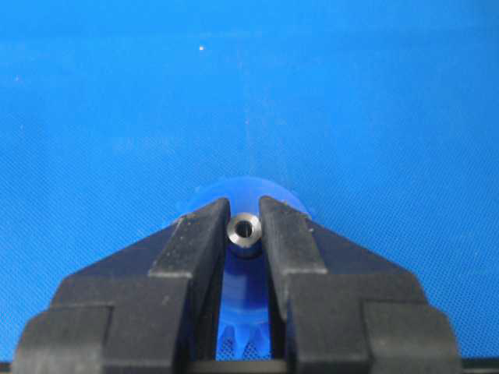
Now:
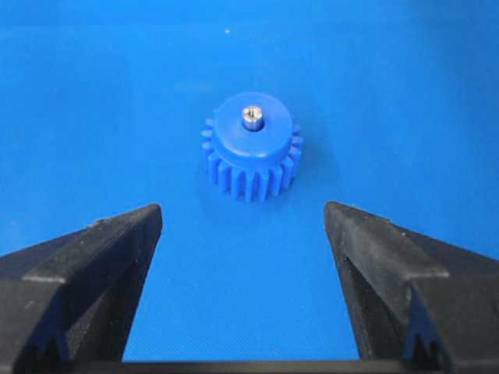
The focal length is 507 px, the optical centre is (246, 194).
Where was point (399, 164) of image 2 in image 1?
[476, 283]
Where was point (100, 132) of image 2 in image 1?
out of view
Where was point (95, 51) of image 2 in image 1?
out of view
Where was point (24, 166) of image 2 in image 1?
out of view
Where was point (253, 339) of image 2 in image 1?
out of view
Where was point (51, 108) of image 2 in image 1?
out of view
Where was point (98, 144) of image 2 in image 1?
out of view
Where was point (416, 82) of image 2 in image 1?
[489, 131]
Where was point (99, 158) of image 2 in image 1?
out of view
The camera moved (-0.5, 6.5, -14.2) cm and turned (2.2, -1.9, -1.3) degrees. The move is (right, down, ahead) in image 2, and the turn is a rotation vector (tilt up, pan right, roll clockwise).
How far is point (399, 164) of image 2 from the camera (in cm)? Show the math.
Match in image 1: (476, 283)
Lens distortion: small
Without the rotation = (476, 283) rotated by (-2.2, 1.9, 1.3) degrees = (496, 310)
Parallax in y = 310 - 164 = 146 px
Pixels from centre = 310 - 194 = 116 px
Depth = (focal length * move down - pixels from centre * move ahead) / parallax = (507 * 6.5 - 116 * (-14.2)) / 146 = (3295.5 - (-1647.2)) / 146 = 4942.7 / 146 = 33.9 cm
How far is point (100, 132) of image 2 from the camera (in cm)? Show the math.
Match in image 1: out of view, so can't triangulate
Estimated depth ~ 34.7 cm
